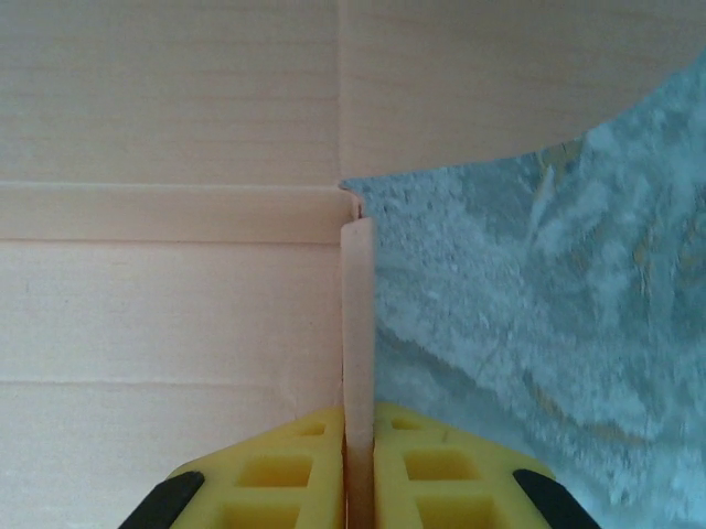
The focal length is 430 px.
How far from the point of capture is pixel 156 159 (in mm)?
114

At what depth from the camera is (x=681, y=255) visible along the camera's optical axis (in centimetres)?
11.8

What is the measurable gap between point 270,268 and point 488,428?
0.072 meters

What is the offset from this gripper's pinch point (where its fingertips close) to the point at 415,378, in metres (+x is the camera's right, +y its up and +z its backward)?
(0.015, 0.005, -0.022)

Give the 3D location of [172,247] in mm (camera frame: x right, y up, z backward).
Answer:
(-48, 5, -113)

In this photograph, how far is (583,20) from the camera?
118mm

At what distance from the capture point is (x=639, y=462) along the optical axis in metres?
0.115

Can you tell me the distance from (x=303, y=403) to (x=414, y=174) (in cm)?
6.8

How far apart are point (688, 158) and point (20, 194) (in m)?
0.182

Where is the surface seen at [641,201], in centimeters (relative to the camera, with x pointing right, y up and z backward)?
(8.0, 1.8, -11.8)

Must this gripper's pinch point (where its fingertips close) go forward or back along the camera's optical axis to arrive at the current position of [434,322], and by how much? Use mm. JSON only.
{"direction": "forward", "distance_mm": 23}

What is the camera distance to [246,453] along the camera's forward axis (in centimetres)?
7.1

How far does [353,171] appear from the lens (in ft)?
0.379

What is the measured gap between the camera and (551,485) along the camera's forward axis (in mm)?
59

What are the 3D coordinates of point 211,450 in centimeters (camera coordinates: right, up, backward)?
(-3.7, -4.9, -11.2)

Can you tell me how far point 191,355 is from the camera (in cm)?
11.2

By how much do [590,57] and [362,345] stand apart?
10.4 centimetres

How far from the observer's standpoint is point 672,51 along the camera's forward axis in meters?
0.120

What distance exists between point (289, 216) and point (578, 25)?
9.5 cm

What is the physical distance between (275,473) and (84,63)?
11.6cm

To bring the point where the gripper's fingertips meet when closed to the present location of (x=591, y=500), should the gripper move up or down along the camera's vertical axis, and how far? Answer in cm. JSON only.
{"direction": "down", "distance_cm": 2.8}

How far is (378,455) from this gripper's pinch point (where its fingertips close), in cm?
2.4
